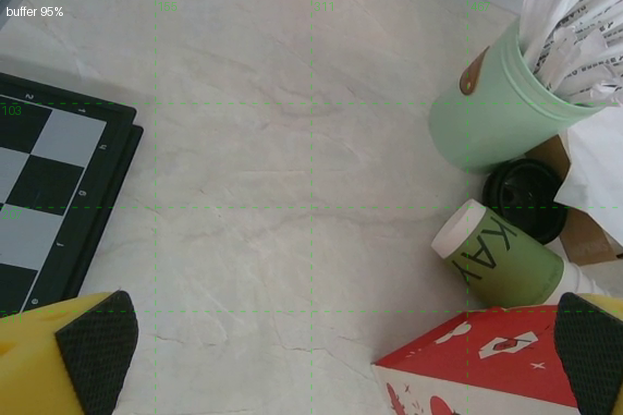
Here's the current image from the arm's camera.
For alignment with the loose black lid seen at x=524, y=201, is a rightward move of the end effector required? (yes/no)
yes
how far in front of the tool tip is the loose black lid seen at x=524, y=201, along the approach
31.7 cm
